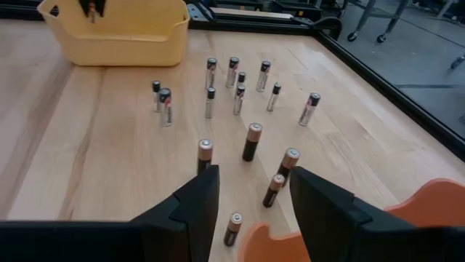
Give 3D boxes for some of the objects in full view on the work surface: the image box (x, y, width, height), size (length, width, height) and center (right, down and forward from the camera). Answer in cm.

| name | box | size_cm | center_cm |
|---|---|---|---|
| copper-top black battery | [242, 123, 20, 39] | [1.3, 0.9, 4.7] | [2.0, 1.4, 24.8] |

